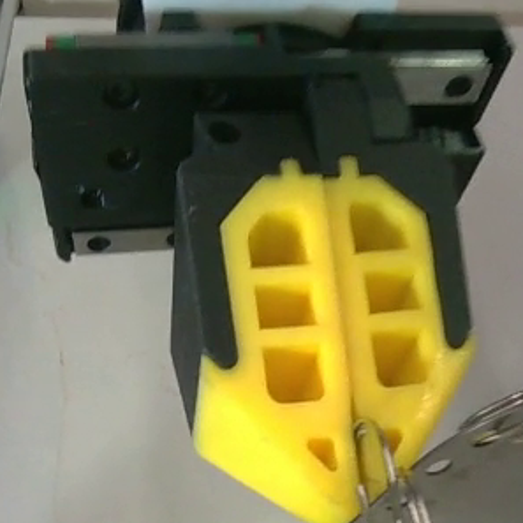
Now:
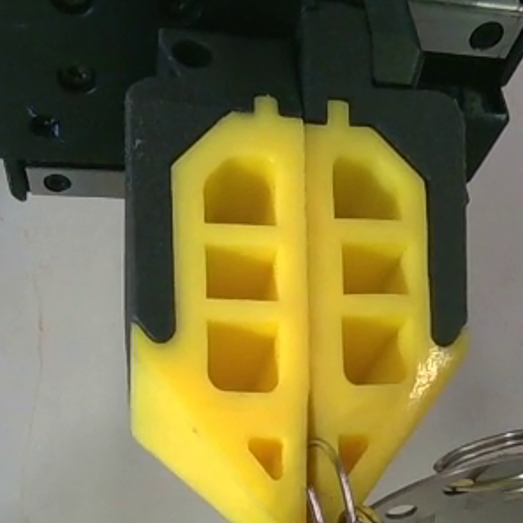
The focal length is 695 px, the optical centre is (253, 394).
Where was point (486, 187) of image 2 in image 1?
[475, 201]
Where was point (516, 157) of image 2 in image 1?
[501, 166]
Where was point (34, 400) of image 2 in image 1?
[61, 429]
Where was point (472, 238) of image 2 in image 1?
[464, 246]
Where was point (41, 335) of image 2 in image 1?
[63, 369]
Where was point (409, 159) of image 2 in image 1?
moved
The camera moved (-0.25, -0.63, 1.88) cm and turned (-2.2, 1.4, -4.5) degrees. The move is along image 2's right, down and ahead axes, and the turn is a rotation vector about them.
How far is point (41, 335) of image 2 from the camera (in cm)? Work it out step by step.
Same point in image 1: (63, 369)
Lens distortion: small
With the camera's turn undone = (63, 369) rotated by (2.2, -1.4, 4.5) degrees = (48, 326)
Shift in y = 326 - 335 = -9 px, too small to triangulate
Depth ≈ 32.6 cm
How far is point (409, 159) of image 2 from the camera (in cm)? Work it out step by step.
Same point in image 1: it moved, so can't triangulate
Depth ≈ 10.6 cm
